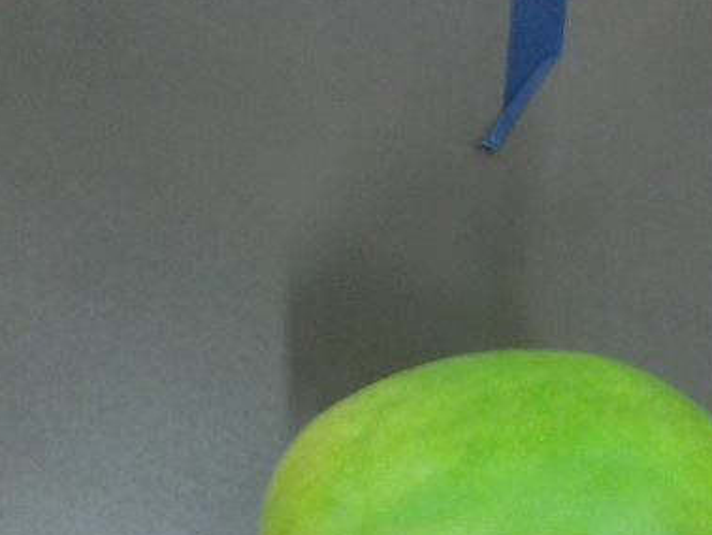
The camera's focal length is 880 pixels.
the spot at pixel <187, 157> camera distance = 0.166 m
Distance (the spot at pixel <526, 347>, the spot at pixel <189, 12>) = 0.088 m
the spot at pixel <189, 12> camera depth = 0.163 m
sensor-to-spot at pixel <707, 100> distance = 0.155 m
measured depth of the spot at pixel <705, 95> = 0.155 m
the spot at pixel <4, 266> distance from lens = 0.172 m
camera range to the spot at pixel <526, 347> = 0.163 m
